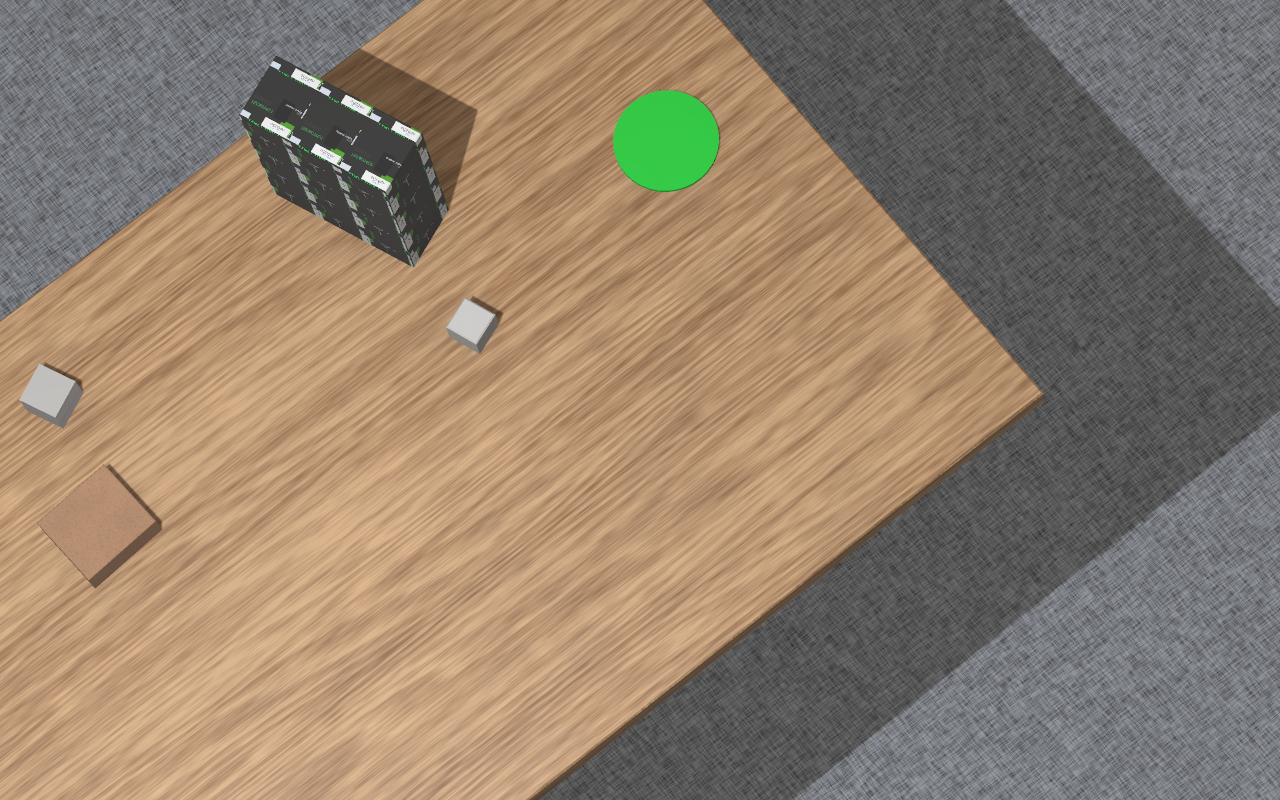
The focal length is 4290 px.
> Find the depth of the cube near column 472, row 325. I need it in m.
3.83 m
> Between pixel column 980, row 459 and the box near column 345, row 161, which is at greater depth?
pixel column 980, row 459
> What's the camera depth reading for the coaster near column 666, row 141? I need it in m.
3.89 m
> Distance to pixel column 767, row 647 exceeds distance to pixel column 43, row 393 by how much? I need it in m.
0.88 m
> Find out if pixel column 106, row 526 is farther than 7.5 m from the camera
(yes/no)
no
